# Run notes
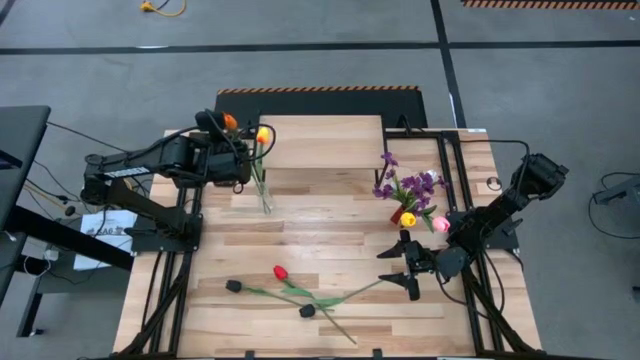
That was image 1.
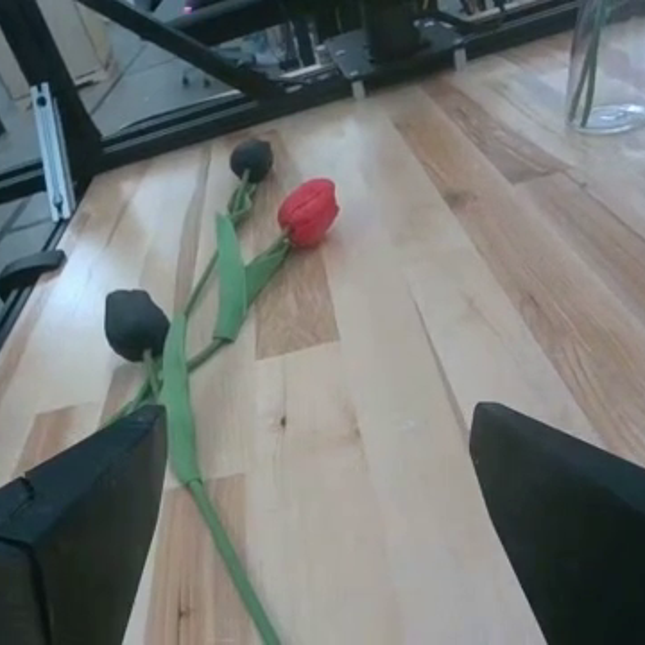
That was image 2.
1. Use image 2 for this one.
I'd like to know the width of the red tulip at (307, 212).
approximately 3.9 cm
